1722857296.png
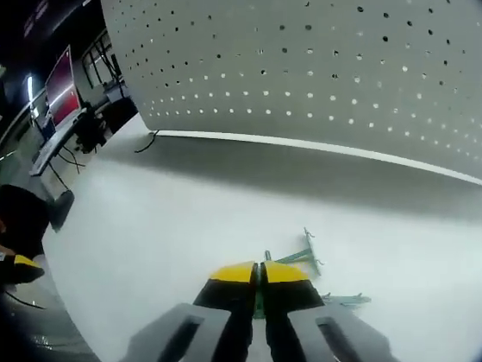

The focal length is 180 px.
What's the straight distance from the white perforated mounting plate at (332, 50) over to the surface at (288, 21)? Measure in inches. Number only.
2.0
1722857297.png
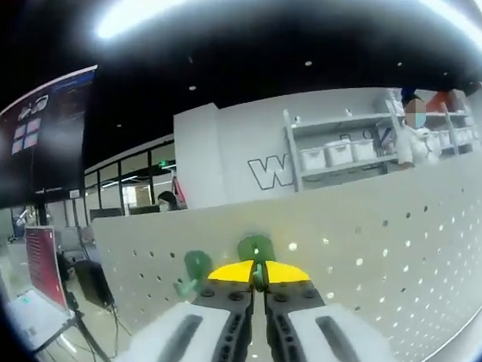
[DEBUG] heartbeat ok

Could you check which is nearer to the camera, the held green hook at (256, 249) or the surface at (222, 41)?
held green hook at (256, 249)
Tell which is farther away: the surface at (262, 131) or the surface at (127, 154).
surface at (127, 154)
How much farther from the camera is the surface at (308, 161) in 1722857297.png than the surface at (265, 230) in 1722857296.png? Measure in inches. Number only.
69.8
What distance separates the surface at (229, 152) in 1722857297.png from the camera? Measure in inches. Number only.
109.0
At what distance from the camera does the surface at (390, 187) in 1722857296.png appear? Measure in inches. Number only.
6.3
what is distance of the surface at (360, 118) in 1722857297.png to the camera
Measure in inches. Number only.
71.6
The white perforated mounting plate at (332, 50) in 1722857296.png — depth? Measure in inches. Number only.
4.9
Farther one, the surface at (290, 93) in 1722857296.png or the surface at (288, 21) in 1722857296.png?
surface at (290, 93) in 1722857296.png
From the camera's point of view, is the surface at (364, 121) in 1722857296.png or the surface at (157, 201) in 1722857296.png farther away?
surface at (157, 201) in 1722857296.png
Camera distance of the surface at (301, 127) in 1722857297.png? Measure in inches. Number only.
79.4
